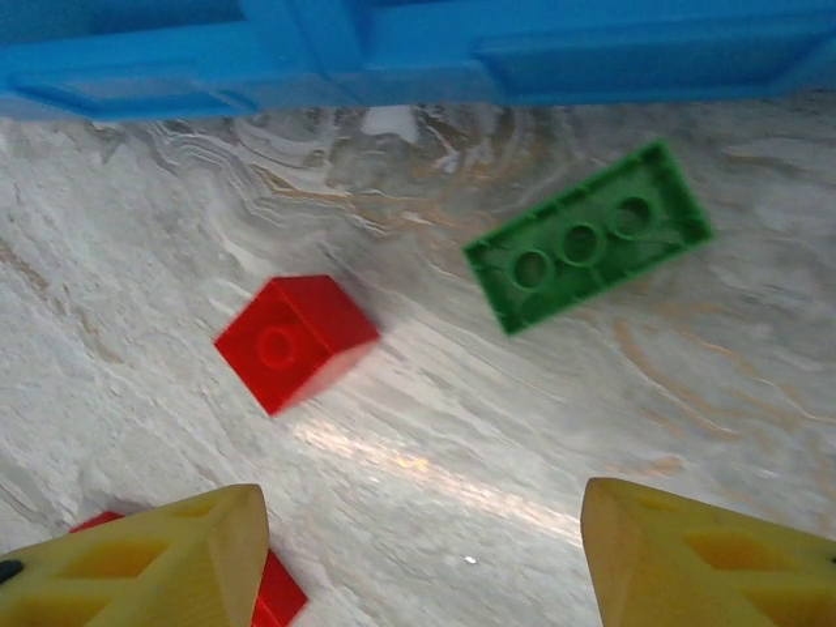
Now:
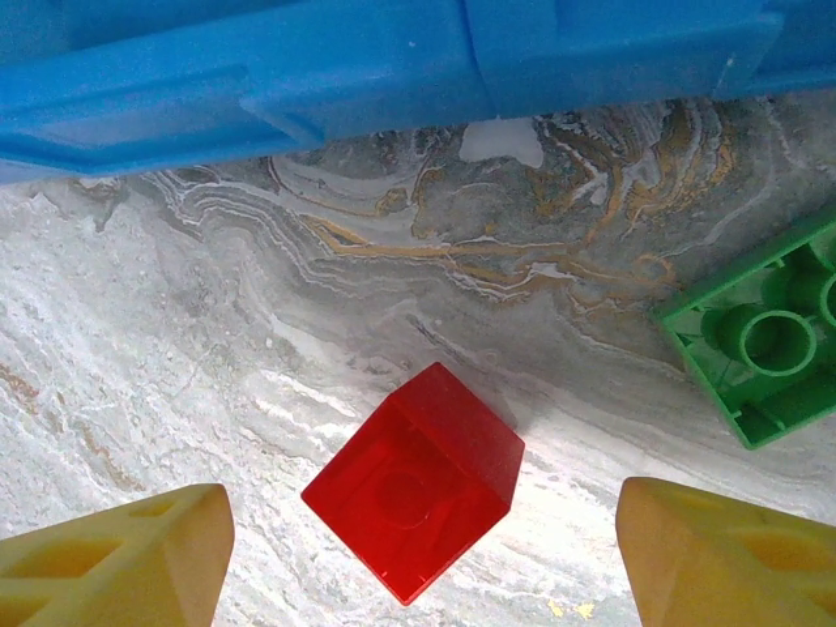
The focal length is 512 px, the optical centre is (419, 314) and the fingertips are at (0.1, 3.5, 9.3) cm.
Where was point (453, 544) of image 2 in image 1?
[305, 378]
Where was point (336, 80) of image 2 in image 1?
[247, 74]
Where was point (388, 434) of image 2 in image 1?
[269, 304]
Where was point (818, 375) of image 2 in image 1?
[560, 296]
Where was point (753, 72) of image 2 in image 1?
[506, 91]
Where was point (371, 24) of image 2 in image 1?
[263, 42]
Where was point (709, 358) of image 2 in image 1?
[501, 282]
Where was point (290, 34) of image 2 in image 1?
[220, 42]
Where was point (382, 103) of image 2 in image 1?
[285, 89]
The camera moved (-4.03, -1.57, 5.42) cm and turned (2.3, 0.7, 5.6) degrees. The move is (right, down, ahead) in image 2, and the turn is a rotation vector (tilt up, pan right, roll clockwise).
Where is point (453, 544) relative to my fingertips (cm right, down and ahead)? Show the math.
Same point in image 1: (305, 378)
Lens distortion: small
With the camera's turn undone = (305, 378) rotated by (-2.3, -0.7, -5.6) degrees = (306, 410)
Parallax in x = 306 - 453 = -147 px
Pixels from centre = 306 - 419 = -113 px
Depth = (focal length * move right - pixels from centre * move ahead) / parallax = (512 * (-4.03) - (-113) * 5.42) / (-147) = (-2063.36 - (-612.46)) / (-147) = -1450.9 / (-147) = 9.9 cm
Right of the camera = (x - centre x) * depth / focal length = (453 - 419) * 9.9 / 512 = 0.7 cm
Down from the camera = (y - centre y) * depth / focal length = (544 - 314) * 9.9 / 512 = 4.4 cm
From the fingertips = (right, down, depth) - fingertips = (0.7, 4.4, 9.9) - (0.1, 3.5, 9.3) = (0.6, 0.9, 0.6) cm
Would the fingertips close on that exact spot? maybe
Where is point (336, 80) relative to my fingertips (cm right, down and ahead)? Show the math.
Same point in image 1: (247, 74)
Lens distortion: small
With the camera's turn undone = (247, 74) rotated by (-2.3, -0.7, -5.6) degrees = (222, 115)
Parallax in x = 222 - 336 = -114 px
Pixels from centre = 222 - 419 = -197 px
Depth = (focal length * move right - pixels from centre * move ahead) / parallax = (512 * (-4.03) - (-197) * 5.42) / (-114) = (-2063.36 - (-1067.74)) / (-114) = -995.62 / (-114) = 8.7 cm
Right of the camera = (x - centre x) * depth / focal length = (336 - 419) * 8.7 / 512 = -1.4 cm
Down from the camera = (y - centre y) * depth / focal length = (80 - 314) * 8.7 / 512 = -4.0 cm
From the fingertips = (right, down, depth) - fingertips = (-1.4, -4.0, 8.7) - (0.1, 3.5, 9.3) = (-1.5, -7.5, -0.6) cm
Would the fingertips close on that exact spot? no
